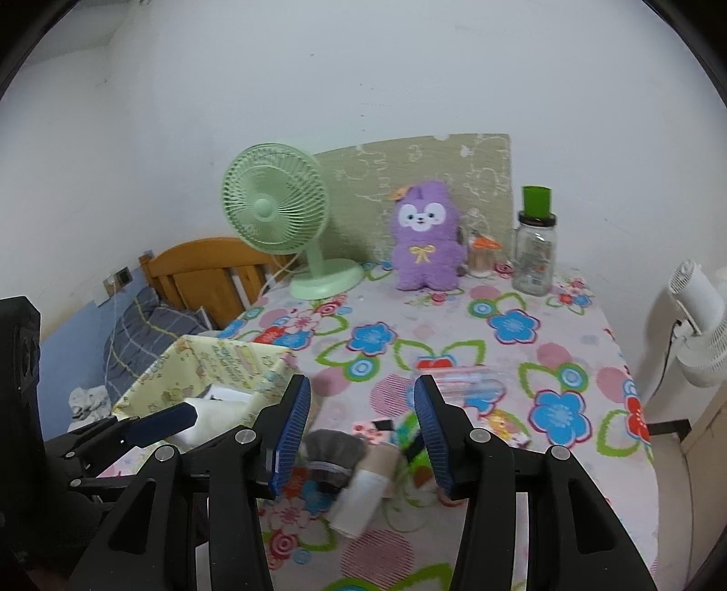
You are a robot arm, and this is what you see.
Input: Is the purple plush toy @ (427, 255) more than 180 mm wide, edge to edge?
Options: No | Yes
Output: No
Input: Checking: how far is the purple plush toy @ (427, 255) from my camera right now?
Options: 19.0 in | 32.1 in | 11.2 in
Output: 19.0 in
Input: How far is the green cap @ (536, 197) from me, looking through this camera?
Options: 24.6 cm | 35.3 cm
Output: 35.3 cm
